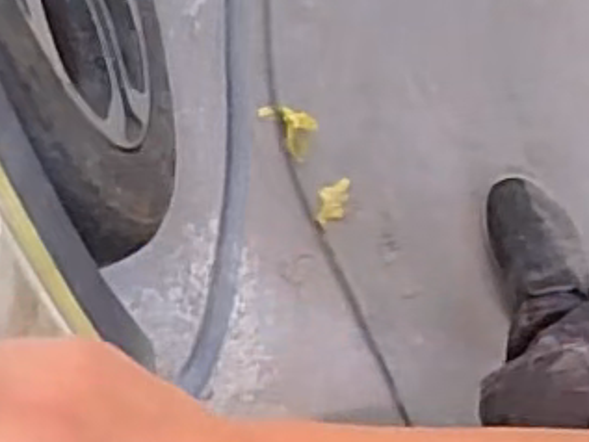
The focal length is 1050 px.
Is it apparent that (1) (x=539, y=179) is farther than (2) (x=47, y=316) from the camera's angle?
Yes

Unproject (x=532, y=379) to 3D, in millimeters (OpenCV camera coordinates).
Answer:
(182, 122, 788)

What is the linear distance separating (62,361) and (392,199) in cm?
89.2

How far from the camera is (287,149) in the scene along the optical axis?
121.9 cm

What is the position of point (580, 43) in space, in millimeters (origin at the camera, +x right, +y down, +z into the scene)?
(327, -202, 1182)

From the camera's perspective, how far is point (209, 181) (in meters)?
1.20

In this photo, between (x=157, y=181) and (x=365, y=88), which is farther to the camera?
(x=365, y=88)

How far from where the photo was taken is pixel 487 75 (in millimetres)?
1213

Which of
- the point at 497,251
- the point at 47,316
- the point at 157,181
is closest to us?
the point at 47,316

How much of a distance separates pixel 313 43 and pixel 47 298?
0.73 m

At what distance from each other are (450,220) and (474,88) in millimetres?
159

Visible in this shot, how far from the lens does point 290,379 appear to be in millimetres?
1228

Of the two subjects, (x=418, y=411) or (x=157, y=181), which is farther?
(x=418, y=411)

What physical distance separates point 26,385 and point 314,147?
36.21 inches

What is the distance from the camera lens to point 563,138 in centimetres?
119.6

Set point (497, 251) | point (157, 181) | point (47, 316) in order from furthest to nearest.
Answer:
point (497, 251) > point (157, 181) > point (47, 316)

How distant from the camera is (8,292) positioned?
1.667 ft

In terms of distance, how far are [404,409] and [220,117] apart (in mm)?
404

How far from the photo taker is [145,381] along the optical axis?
355 millimetres

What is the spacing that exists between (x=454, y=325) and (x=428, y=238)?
0.11m

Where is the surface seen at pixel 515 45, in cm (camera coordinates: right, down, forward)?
(25.4, -20.2, 119.6)

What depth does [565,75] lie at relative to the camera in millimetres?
1190

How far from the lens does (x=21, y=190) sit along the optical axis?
0.56 m
